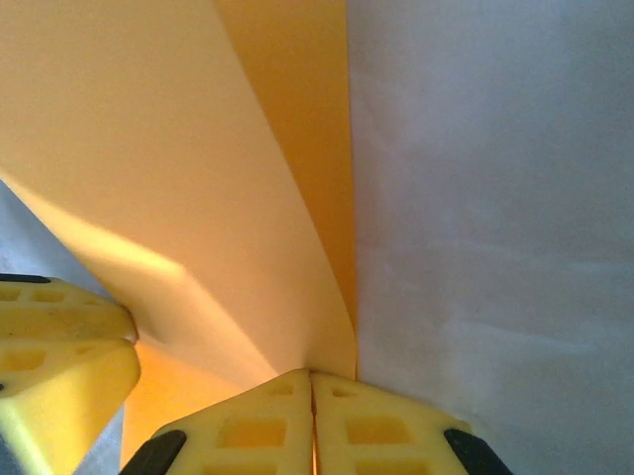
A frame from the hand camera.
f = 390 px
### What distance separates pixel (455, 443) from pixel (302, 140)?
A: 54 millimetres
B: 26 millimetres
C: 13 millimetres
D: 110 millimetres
A

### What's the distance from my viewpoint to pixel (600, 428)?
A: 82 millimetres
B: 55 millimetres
B

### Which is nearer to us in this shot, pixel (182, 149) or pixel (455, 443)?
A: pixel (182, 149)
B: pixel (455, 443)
B

